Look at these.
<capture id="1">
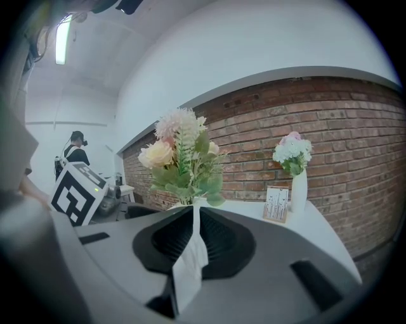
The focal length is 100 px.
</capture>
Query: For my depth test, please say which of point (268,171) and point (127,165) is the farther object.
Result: Point (127,165)
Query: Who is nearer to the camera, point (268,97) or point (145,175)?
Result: Point (268,97)
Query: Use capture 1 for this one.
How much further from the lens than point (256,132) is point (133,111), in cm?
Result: 57.9 centimetres
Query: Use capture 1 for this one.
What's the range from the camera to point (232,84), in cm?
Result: 41.2 centimetres
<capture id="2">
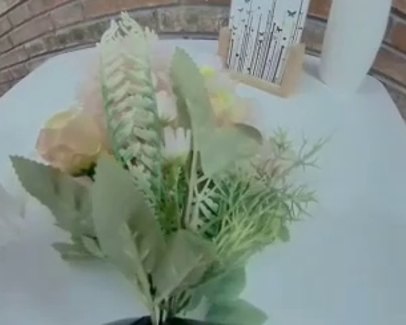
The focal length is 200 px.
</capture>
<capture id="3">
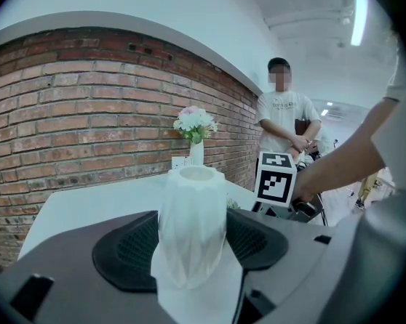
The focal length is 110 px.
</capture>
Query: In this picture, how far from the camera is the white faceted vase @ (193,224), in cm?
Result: 7.4 centimetres
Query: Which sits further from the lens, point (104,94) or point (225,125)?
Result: Point (225,125)
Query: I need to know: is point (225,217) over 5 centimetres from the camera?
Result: Yes
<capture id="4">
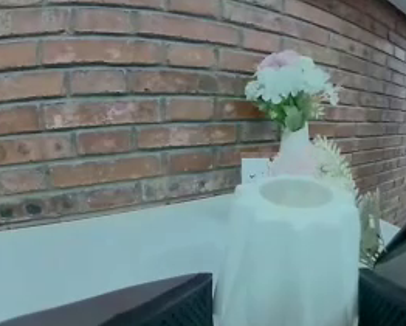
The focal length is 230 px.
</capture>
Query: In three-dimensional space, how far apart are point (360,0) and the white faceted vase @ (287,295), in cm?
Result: 94.0 centimetres
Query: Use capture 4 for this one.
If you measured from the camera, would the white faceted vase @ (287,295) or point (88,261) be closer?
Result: The white faceted vase @ (287,295)
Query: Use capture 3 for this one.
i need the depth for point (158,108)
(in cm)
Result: 46.0 centimetres
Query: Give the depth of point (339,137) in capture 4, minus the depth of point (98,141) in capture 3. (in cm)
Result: 37.3 centimetres
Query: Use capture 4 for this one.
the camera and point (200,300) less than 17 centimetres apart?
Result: Yes
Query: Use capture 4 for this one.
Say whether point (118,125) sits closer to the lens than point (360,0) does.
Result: Yes
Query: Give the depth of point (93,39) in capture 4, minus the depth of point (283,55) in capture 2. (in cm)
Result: 20.4 centimetres
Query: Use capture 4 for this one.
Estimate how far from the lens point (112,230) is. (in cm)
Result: 46.4 centimetres
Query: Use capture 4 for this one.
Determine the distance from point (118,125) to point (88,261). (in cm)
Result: 26.0 centimetres
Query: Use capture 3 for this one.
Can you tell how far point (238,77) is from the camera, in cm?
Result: 69.4 centimetres
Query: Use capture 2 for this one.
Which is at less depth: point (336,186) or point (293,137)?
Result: Point (336,186)
